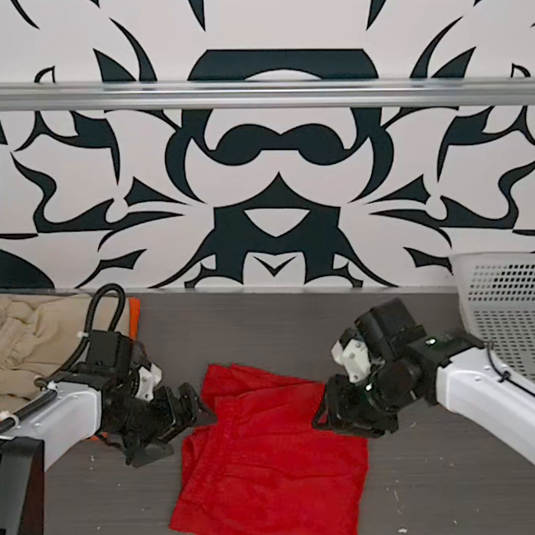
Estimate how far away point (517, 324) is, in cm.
119.1
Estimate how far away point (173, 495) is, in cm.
95.1
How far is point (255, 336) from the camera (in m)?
1.185
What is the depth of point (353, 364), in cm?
85.9
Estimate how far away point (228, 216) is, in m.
1.155
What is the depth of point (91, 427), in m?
0.703
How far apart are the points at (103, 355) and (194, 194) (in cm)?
43.7
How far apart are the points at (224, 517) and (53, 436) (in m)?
0.370
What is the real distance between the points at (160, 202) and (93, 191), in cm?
12.0
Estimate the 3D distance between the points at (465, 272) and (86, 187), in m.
0.711
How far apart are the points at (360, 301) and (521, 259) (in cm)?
31.1
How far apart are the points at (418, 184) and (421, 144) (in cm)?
8.5
